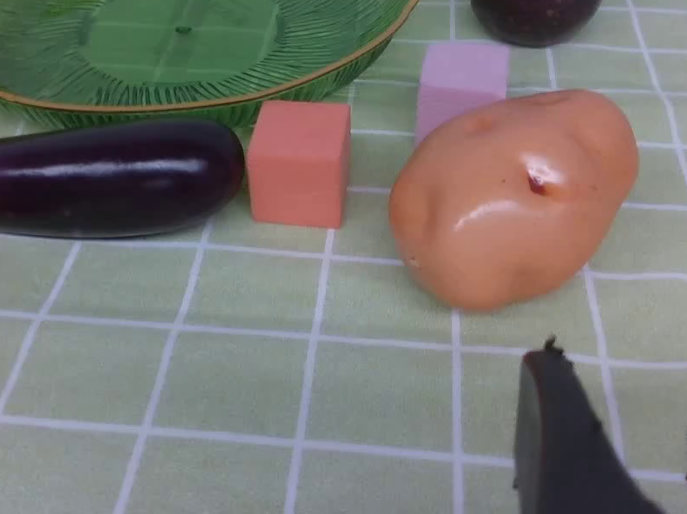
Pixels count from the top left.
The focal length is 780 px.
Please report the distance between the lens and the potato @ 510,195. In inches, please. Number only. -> 9.0
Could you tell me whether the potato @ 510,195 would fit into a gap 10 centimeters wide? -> yes
